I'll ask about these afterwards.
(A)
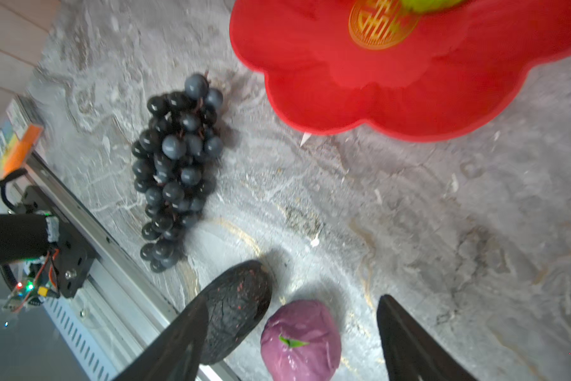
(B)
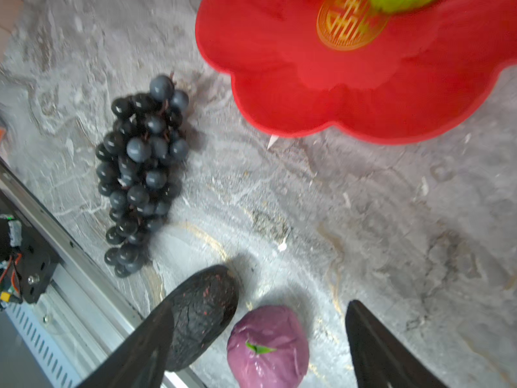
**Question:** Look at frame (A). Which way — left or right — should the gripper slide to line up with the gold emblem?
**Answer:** right

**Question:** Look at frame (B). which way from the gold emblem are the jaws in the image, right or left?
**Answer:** left

